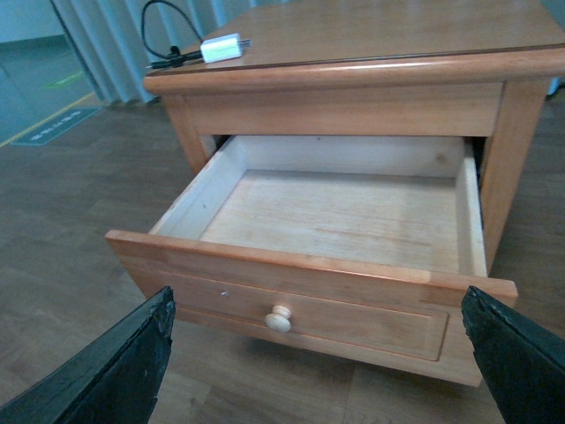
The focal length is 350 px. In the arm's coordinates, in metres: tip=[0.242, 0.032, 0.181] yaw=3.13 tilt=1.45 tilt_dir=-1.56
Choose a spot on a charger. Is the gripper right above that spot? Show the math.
Charger: pixel (220, 48)
Going straight down, the gripper lands: below the picture
Error right in the picture: about -0.092 m
Error up in the picture: about 0.418 m
Picture right, in the arm's axes = (cos(yaw), sin(yaw)) = (cos(3.13), sin(3.13)) = (-1.000, 0.012)
Picture up, in the arm's axes = (-sin(yaw), cos(yaw)) = (-0.012, -1.000)
Move = error right * picture right + error up * picture up = -0.092 * (-1.000, 0.012) + 0.418 * (-0.012, -1.000) = (0.087, -0.419) m
Goal = tip + move = (0.242, 0.032) + (0.087, -0.419) = (0.329, -0.387) m
Length of the move = sqrt(0.087^2 + (-0.419)^2) = 0.428 m
Lined up (within 0.02 m)? 0.428 >= 0.02, so no
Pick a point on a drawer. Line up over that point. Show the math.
Drawer: pixel (308, 295)
Going straight down, the gripper lands: below the picture
Error right in the picture: about -0.018 m
Error up in the picture: about 0.142 m
Picture right, in the arm's axes = (cos(yaw), sin(yaw)) = (cos(3.13), sin(3.13)) = (-1.000, 0.012)
Picture up, in the arm's axes = (-sin(yaw), cos(yaw)) = (-0.012, -1.000)
Move = error right * picture right + error up * picture up = -0.018 * (-1.000, 0.012) + 0.142 * (-0.012, -1.000) = (0.016, -0.142) m
Goal = tip + move = (0.242, 0.032) + (0.016, -0.142) = (0.258, -0.110) m
Length of the move = sqrt(0.016^2 + (-0.142)^2) = 0.143 m
Lined up before the move (within 0.02 m)? 0.143 >= 0.02, so no
